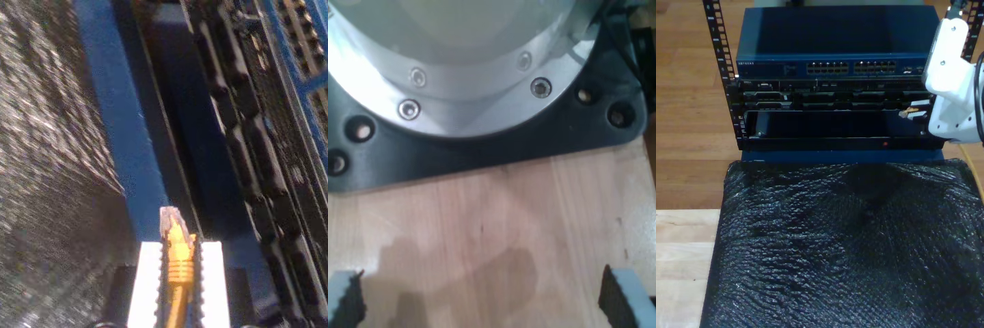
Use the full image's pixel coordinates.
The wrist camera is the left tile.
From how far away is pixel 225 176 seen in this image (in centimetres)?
53.8

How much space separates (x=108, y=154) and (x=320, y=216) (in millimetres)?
224

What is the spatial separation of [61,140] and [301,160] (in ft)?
0.76

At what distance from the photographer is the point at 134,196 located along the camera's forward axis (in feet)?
1.56

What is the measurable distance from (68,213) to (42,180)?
1.55 inches

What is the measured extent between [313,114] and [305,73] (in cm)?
3.3

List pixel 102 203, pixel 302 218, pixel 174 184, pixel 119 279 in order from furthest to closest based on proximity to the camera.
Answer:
pixel 174 184
pixel 102 203
pixel 302 218
pixel 119 279

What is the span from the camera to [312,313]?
0.34 metres

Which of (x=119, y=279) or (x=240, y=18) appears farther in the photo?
(x=240, y=18)

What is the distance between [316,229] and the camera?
32.9 cm

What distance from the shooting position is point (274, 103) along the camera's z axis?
13.64 inches

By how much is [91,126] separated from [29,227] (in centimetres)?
12.1

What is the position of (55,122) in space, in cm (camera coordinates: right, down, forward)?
(-10.7, -4.1, 41.9)

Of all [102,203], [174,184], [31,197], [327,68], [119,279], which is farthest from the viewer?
[174,184]

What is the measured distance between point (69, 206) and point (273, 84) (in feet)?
0.72

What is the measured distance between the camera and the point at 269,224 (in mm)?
368

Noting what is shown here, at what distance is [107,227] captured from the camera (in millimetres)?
421

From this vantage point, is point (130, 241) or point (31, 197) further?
point (130, 241)

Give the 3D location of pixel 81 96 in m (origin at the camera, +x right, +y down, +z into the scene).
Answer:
(-0.086, -0.071, 0.442)

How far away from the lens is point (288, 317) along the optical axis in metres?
0.36

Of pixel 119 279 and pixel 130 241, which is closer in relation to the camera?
pixel 119 279

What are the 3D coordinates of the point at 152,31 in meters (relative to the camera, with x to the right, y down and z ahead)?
(-0.015, -0.173, 0.545)

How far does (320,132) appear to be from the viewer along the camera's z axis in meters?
0.33
